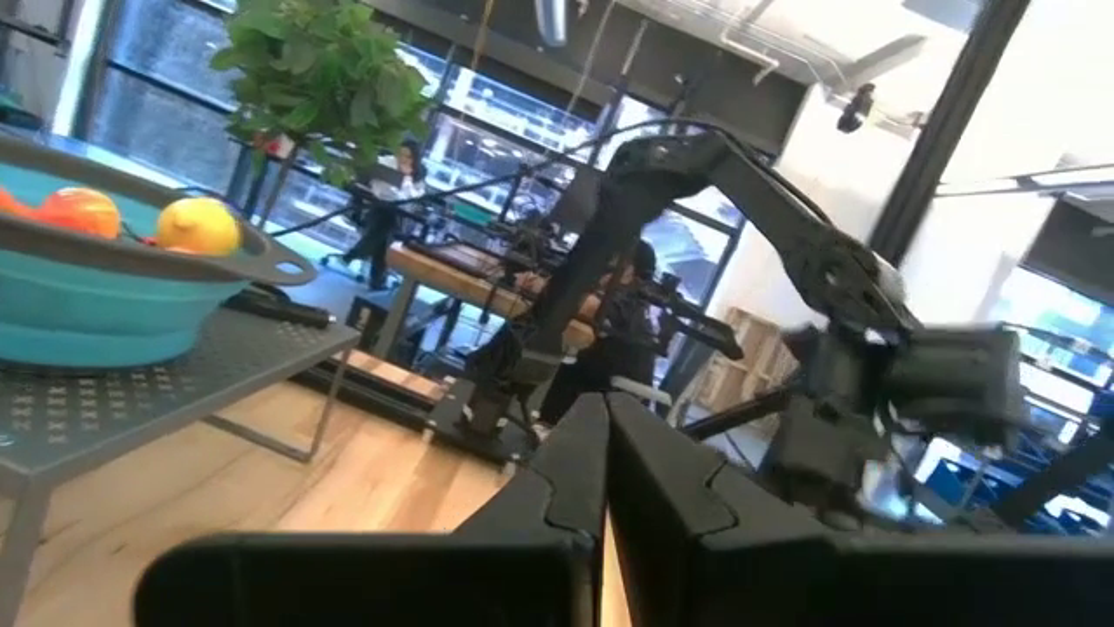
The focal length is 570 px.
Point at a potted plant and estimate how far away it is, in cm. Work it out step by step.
Position in the image: (326, 87)
Edges: (231, 119), (403, 61)
Size in the image = √((403 − 231)² + (119 − 61)²) = 182 px
True size ≈ 17.6 cm
Distance from the camera = focal length × true size / size in the image = 570 × 17.6 / 182 = 55.1 cm
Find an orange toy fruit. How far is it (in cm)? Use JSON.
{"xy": [79, 209], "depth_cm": 26.7}
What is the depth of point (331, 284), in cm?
387.2
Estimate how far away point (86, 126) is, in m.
4.37
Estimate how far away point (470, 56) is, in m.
4.13
